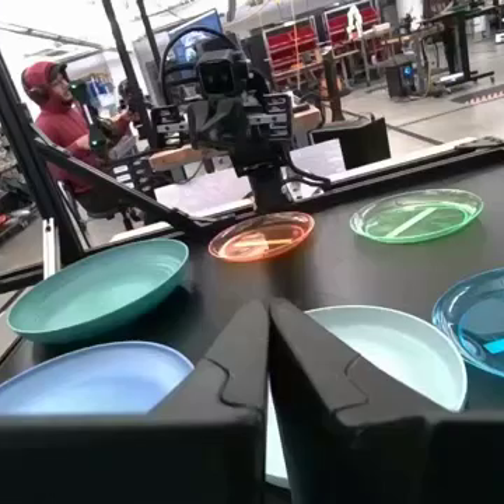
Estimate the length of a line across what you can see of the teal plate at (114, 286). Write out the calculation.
Physical span ≈ 23.6 cm
Opposite edges: (11, 328), (187, 258)
Span in the image = sqrt((187 - 11)^2 + (328 - 258)^2) = 189 px
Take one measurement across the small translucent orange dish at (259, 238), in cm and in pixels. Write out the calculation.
Physical span ≈ 15.5 cm
Opposite edges: (208, 248), (313, 227)
Span in the image = sqrt((313 - 208)^2 + (248 - 227)^2) = 107 px
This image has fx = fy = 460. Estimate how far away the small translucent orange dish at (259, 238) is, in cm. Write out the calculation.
Depth = focal length * physical span / span in the image = 460 * 15.5 / 107 = 66.6 cm
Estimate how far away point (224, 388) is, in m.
0.065
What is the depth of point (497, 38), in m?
4.755
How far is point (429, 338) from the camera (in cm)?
35.3
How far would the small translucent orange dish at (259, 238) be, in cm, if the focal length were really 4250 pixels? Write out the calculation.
Depth = focal length * physical span / span in the image = 4250 * 15.5 / 107 = 615.7 cm
